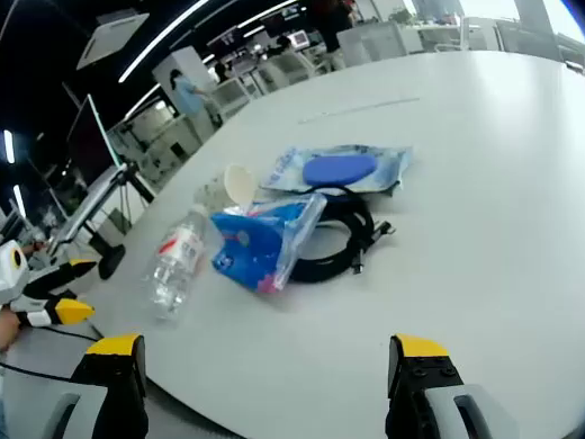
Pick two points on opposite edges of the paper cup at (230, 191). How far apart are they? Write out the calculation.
True span ≈ 8.6 cm
Edge pixels: (208, 209), (252, 176)
Span in the image = √((252 - 208)² + (209 - 176)²) = 55 px
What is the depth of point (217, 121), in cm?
349.8
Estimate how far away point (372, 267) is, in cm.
19.3
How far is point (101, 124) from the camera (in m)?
0.488
